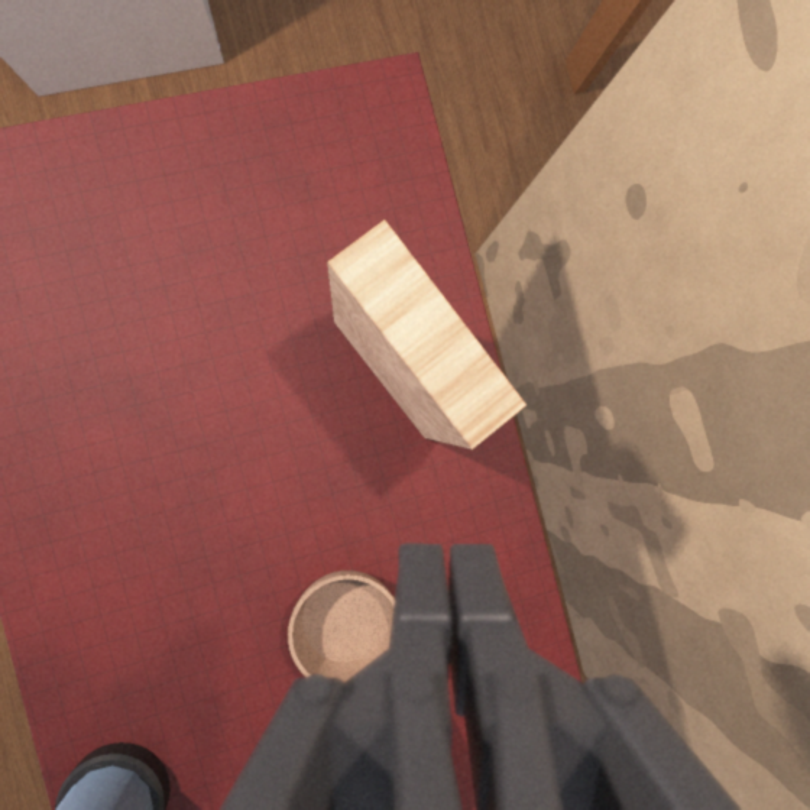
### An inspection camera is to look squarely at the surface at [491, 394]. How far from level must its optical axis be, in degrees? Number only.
90

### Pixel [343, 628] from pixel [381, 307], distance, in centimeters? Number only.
32.9

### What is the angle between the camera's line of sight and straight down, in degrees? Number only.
7

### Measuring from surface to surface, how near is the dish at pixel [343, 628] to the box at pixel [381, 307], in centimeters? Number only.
13.6

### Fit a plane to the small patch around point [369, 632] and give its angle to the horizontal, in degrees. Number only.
0

